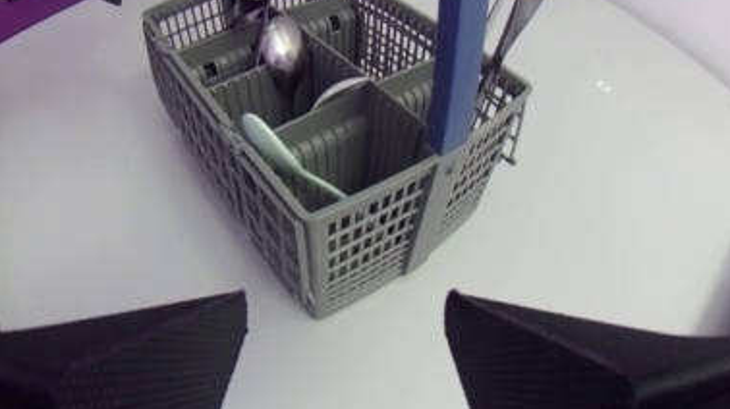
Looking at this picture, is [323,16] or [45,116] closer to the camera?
[323,16]

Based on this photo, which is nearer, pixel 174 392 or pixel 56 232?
pixel 174 392

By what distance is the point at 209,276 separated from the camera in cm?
27.5

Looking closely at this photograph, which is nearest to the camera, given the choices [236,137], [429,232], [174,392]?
[174,392]

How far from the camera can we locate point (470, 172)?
243mm

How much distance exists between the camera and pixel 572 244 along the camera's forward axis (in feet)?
1.005

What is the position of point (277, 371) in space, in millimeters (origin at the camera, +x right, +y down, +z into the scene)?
(-51, 99, 242)

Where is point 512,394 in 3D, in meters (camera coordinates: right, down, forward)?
(0.029, 0.037, 0.076)

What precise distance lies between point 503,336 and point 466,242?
22.7cm

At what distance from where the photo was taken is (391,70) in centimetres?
31.3

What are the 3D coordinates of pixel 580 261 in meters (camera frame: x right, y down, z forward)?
(0.160, 0.043, 0.297)

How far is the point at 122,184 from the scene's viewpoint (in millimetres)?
316

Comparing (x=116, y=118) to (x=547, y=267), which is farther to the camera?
(x=116, y=118)

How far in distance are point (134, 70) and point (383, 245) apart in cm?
35.2

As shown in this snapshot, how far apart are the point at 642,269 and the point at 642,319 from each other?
4.4cm

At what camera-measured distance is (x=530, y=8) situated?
0.200 metres

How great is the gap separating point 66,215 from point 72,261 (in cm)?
4.7

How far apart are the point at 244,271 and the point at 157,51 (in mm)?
157

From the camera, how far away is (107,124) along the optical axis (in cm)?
35.5

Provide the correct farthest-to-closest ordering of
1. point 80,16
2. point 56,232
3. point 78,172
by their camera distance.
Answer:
point 80,16 > point 78,172 > point 56,232

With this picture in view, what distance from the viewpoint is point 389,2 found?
27.5 cm

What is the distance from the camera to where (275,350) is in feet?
0.819

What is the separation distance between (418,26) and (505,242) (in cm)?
16.1
